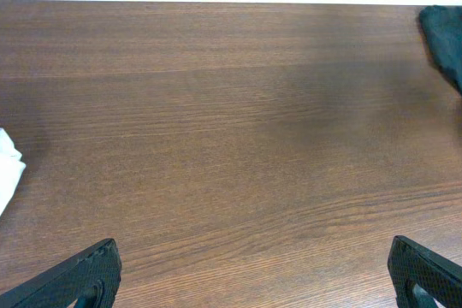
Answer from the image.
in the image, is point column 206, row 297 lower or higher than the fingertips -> lower
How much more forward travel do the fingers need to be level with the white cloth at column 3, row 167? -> 0.175 m
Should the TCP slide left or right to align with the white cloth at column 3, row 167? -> left
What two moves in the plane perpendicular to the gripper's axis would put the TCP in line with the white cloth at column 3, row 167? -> 0.259 m left, 0.063 m down
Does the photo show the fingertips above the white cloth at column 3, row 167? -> no
